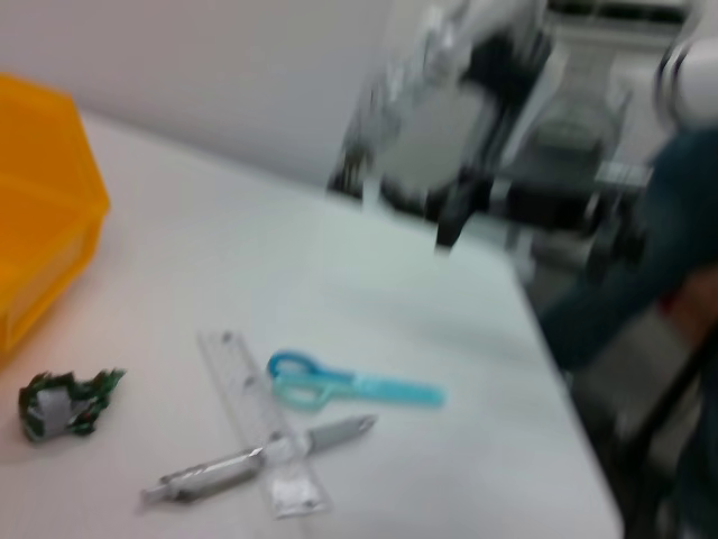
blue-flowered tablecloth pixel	No blue-flowered tablecloth visible
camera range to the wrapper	12.7 inches
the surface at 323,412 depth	16.3 inches
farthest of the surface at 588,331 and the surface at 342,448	The surface at 588,331
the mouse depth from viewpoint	Not found
